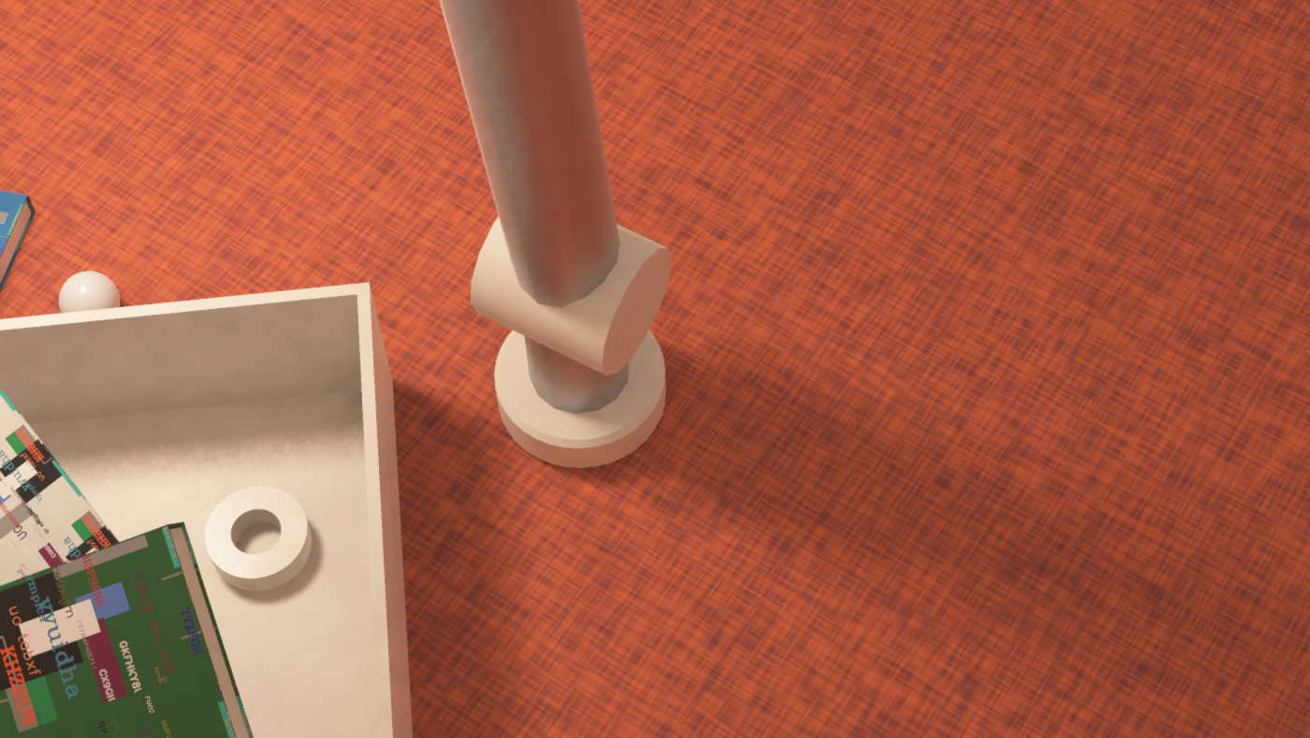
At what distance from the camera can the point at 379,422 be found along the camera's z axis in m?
1.302

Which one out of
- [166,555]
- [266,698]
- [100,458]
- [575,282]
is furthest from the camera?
[100,458]

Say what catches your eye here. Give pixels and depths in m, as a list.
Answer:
- ball (88, 293): 1.428 m

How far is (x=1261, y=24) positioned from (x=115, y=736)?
95.7cm

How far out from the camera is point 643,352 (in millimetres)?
1403

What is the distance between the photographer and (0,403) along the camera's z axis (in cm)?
125.8

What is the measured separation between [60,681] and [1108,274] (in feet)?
2.421

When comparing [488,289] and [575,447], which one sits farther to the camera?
[575,447]

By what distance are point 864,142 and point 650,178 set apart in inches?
6.08

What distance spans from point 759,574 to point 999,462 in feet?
0.580

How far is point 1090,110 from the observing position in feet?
5.049

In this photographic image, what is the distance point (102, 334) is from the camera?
4.382 ft

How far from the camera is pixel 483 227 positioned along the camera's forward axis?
1.496 m

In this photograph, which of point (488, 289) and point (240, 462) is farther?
point (240, 462)

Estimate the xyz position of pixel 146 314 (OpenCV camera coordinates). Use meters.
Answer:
(-0.313, -0.034, 1.323)

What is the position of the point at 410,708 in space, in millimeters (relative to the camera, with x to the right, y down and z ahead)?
(-149, 207, 1313)

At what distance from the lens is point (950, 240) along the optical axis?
148.5 cm

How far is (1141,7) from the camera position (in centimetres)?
158.6
